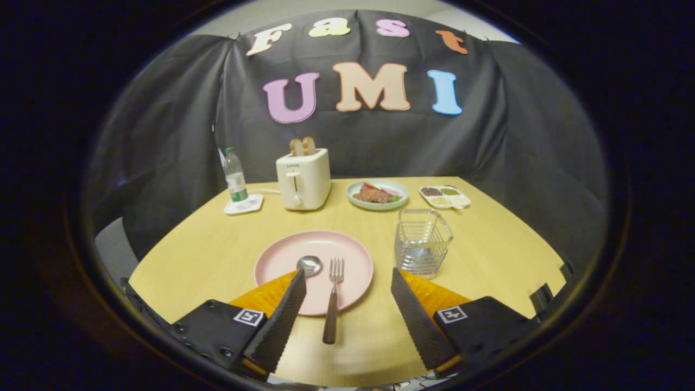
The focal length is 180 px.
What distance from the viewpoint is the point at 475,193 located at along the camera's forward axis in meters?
0.570

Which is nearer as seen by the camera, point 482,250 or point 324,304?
point 324,304

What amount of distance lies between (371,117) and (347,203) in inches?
19.19

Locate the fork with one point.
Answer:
[332, 301]

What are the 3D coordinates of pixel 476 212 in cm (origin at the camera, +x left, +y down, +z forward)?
(-38.6, 3.4, 44.4)

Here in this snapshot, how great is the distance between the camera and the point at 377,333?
17.2cm

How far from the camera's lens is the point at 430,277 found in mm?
250

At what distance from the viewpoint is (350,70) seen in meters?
0.588

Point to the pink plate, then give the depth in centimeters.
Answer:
(348,250), 33.1 centimeters

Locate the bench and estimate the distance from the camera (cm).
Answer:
(217, 256), 29.8 cm

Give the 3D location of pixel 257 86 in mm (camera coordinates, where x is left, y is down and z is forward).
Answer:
(477, -685, 614)

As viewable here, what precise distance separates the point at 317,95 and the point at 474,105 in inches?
30.59

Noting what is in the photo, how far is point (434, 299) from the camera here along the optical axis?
0.089 metres

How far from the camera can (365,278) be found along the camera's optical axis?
10.14 inches

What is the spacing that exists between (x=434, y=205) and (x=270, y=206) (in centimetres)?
51.3

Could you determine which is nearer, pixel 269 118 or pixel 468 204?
pixel 468 204

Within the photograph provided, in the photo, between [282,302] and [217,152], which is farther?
[217,152]

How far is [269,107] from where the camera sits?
0.684 meters

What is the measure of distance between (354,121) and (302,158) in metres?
0.428

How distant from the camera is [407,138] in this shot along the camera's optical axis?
745 millimetres
